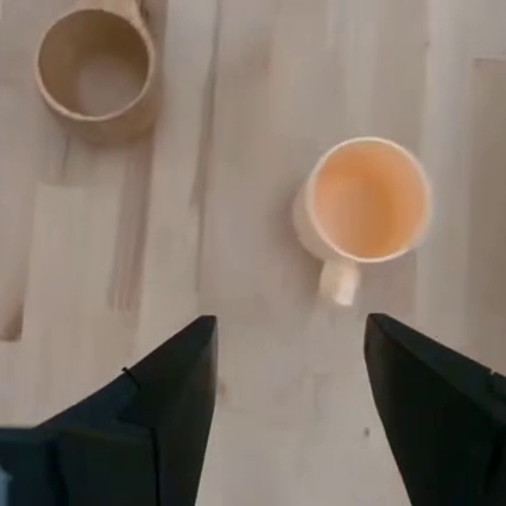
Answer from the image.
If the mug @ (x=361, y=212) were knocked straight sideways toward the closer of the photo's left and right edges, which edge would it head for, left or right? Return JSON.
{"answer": "right"}

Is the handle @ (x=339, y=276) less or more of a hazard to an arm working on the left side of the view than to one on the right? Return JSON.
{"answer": "less"}

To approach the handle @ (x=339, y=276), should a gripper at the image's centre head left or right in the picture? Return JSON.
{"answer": "right"}

